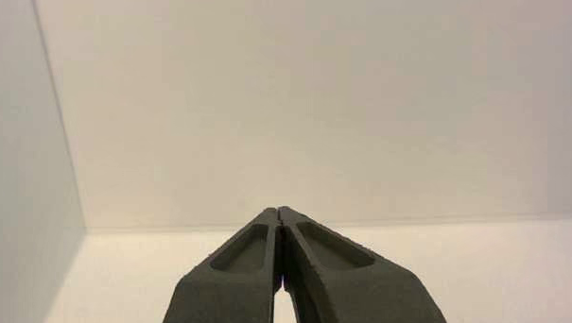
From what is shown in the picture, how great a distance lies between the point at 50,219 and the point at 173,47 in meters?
0.301

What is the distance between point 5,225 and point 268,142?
0.363 meters

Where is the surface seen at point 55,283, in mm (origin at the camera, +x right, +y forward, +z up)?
(-333, 565, -177)

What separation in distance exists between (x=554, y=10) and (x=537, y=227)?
1.177ft

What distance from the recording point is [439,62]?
59.2 cm

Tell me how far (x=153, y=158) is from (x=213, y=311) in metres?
0.578

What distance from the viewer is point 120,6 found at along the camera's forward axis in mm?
513

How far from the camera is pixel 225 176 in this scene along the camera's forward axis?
644 millimetres

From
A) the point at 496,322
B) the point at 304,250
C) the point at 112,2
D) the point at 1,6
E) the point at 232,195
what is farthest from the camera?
the point at 232,195

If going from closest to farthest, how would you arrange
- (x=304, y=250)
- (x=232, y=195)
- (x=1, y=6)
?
(x=304, y=250) < (x=1, y=6) < (x=232, y=195)

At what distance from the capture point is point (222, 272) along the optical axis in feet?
0.289

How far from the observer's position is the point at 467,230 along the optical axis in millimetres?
717

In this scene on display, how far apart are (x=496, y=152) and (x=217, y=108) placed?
0.443 meters

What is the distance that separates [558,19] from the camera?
580mm

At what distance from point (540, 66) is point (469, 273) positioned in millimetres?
317

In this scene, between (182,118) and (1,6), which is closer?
(1,6)

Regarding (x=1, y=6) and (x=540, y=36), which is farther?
(x=540, y=36)

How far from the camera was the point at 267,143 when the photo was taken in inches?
24.61

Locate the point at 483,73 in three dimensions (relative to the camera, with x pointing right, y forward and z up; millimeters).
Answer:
(281, 607, 127)

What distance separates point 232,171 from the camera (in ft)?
2.106

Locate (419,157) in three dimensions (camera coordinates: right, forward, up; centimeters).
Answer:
(20.7, 66.3, 0.7)

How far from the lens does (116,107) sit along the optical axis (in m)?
0.575

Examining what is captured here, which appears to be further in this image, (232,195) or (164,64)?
(232,195)
